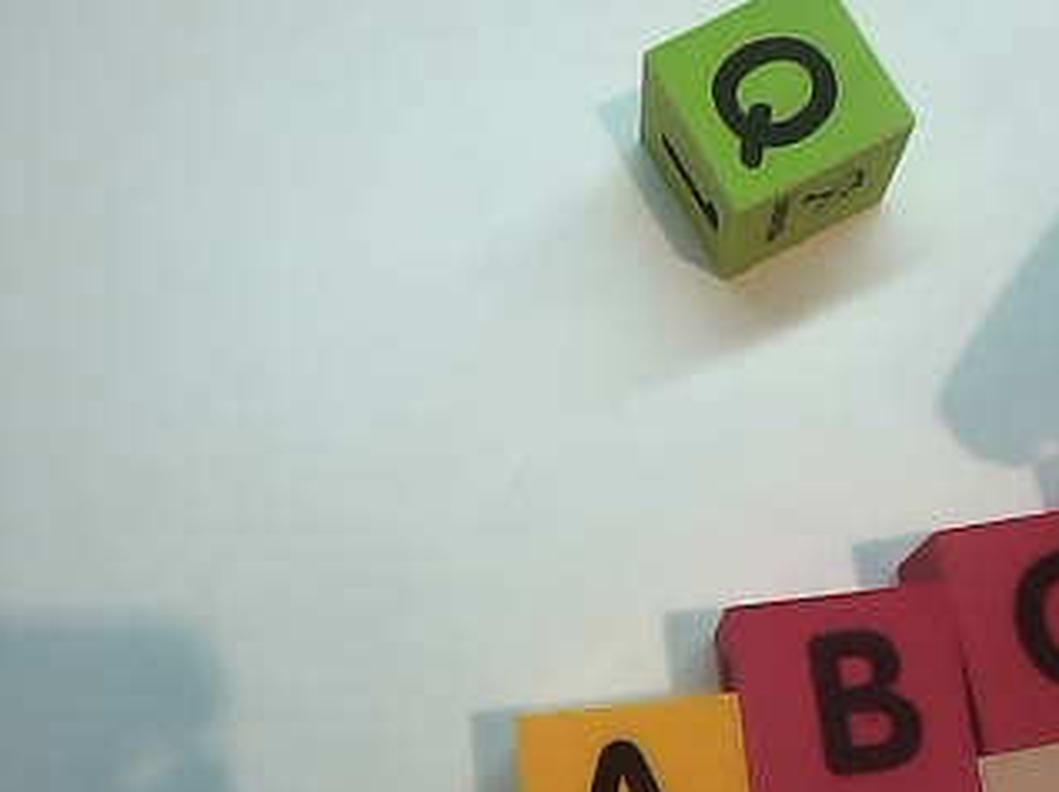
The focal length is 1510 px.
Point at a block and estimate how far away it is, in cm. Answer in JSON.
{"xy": [773, 111], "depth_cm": 37.9}
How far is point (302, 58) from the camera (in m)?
0.441
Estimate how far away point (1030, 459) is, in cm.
40.3
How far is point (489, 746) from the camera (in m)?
0.383
